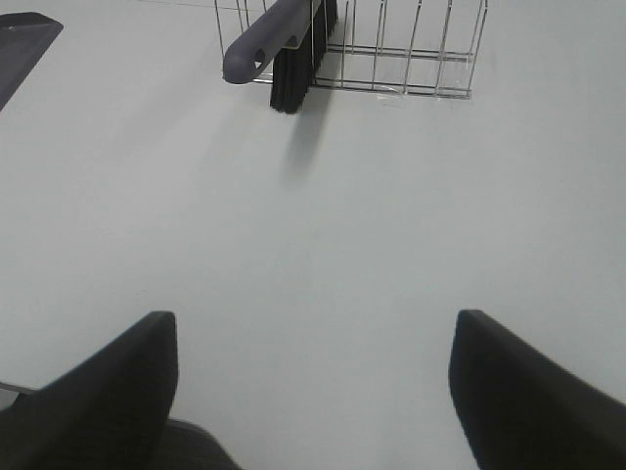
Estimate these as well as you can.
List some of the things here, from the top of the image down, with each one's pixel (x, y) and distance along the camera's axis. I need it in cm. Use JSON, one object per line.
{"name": "black brush", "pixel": [292, 33], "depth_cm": 47.5}
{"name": "dark gray dustpan", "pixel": [24, 37], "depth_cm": 67.5}
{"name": "metal wire rack", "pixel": [431, 48], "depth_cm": 64.3}

